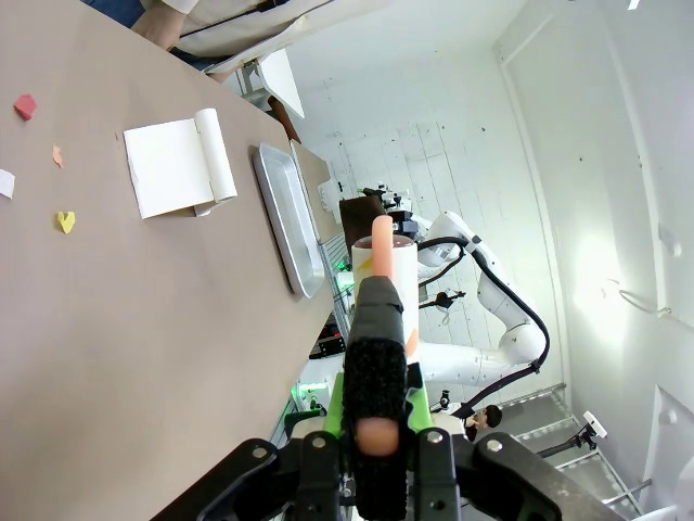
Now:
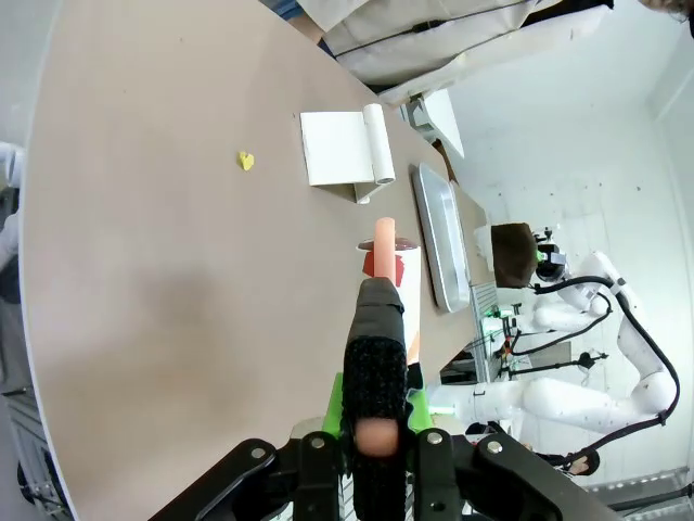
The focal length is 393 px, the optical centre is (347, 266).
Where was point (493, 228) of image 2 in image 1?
[342, 201]
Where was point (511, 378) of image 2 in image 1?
hidden
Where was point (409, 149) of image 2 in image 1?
[247, 129]
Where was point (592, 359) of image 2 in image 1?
[450, 298]
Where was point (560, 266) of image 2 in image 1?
[412, 233]
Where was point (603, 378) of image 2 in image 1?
[462, 312]
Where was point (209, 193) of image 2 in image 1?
[33, 281]
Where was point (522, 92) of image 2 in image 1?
[362, 42]
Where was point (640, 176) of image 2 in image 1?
[484, 117]
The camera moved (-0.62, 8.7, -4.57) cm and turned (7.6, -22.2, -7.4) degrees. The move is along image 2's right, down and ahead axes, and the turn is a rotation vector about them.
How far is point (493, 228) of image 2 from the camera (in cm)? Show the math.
Same point in image 1: (342, 201)
Lens distortion: too large to triangulate
Depth by eye ≈ 93.0 cm
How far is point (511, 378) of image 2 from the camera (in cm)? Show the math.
Same point in image 1: hidden, so can't triangulate
Depth by eye ≈ 259.5 cm
